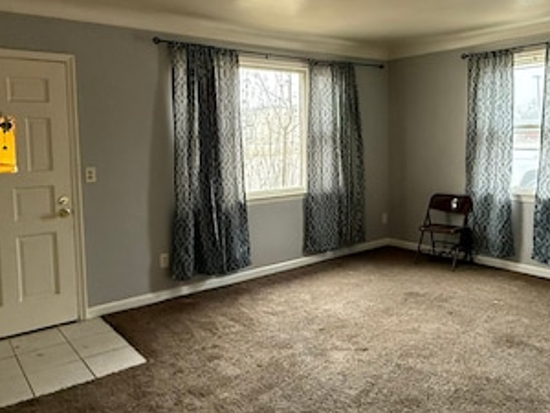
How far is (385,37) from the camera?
4953 millimetres

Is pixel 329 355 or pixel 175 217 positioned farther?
pixel 175 217

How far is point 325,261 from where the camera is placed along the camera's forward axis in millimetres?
5255

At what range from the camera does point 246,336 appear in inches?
135

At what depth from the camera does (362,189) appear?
547 centimetres

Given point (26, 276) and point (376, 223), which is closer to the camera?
point (26, 276)

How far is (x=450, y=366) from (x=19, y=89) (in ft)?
10.6

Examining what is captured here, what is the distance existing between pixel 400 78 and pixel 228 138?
7.81 feet

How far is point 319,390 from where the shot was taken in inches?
109

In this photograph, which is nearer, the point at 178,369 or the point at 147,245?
the point at 178,369

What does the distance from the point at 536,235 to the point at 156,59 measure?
3580 millimetres

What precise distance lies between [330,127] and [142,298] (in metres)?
2.47

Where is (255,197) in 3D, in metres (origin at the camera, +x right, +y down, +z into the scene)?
(-0.18, -0.10, 4.67)

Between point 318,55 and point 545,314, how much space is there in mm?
3031

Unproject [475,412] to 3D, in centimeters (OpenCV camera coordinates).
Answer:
(98, 99, 253)

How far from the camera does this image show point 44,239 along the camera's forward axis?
3520mm

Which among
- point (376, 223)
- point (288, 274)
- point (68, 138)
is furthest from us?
point (376, 223)

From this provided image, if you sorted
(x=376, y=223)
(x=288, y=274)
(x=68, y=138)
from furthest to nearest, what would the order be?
(x=376, y=223) → (x=288, y=274) → (x=68, y=138)

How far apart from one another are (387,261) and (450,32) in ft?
7.80

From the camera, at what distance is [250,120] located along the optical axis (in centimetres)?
459

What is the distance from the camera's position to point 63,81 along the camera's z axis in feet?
11.3

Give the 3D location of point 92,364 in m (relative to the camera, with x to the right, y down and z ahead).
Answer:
(-1.10, 0.93, 3.08)

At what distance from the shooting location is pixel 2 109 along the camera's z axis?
3257mm
